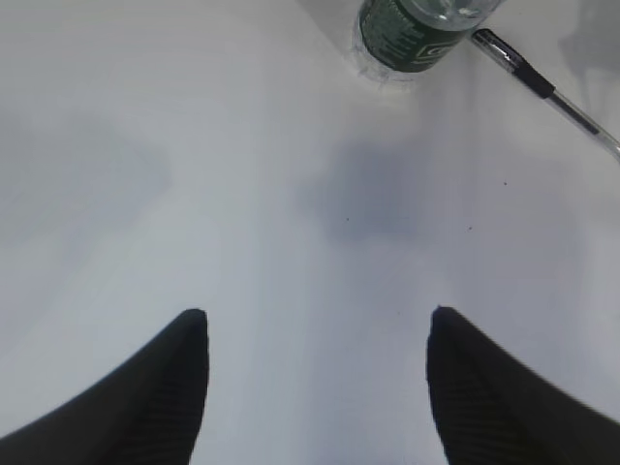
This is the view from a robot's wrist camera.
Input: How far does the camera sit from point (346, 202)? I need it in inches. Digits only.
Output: 12.1
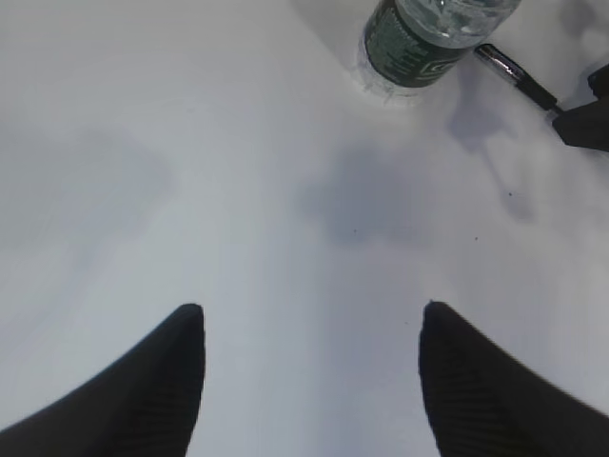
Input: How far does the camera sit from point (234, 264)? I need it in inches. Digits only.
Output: 11.6
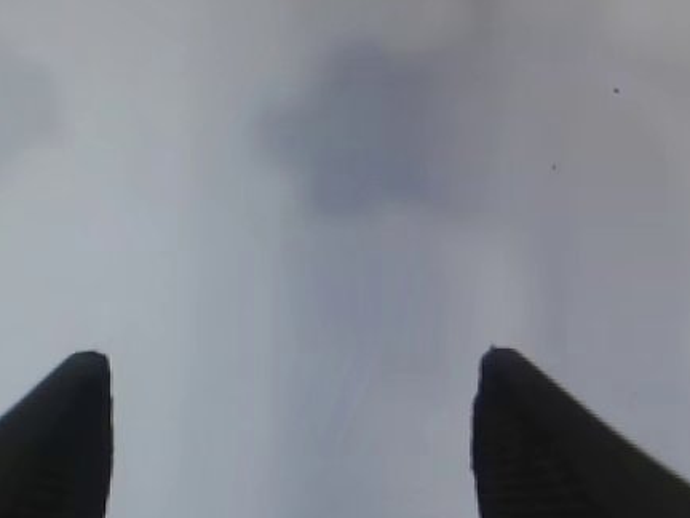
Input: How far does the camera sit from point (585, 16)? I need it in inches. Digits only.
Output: 12.7
